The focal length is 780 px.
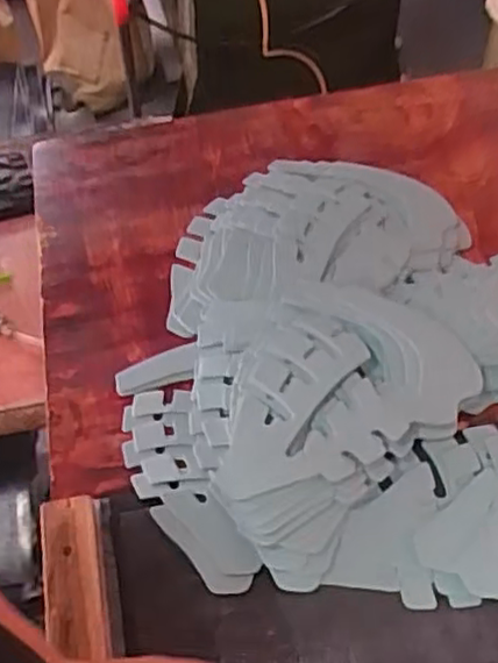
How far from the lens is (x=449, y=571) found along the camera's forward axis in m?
0.455

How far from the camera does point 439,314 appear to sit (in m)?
0.573

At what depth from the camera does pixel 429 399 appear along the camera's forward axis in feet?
1.661

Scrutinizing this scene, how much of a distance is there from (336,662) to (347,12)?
179.2cm

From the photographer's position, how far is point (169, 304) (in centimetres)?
62.1

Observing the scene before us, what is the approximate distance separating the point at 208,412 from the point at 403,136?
0.368 metres

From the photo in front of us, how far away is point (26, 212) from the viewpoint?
1.024 metres

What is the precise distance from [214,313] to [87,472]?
15.5cm

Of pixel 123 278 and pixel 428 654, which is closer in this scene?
pixel 428 654

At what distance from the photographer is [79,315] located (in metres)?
0.625

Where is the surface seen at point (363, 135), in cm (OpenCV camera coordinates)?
(10.8, -18.6, 76.6)

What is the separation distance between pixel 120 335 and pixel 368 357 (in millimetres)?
195

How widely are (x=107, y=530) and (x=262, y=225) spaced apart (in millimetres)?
296

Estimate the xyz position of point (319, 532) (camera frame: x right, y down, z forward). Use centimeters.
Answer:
(4.2, 11.9, 46.1)

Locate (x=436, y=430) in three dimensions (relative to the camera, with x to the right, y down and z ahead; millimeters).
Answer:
(121, 64, 508)

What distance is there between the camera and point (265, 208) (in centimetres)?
68.7

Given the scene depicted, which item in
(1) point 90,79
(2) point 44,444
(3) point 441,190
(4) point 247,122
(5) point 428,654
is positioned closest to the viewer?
(5) point 428,654

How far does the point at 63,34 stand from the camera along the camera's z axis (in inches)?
102.53

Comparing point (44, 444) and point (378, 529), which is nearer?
point (378, 529)

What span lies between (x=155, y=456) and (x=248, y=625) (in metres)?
0.136

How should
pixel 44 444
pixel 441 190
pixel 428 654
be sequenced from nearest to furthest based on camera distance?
pixel 428 654, pixel 441 190, pixel 44 444

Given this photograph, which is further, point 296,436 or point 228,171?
point 228,171

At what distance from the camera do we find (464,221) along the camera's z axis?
679 millimetres
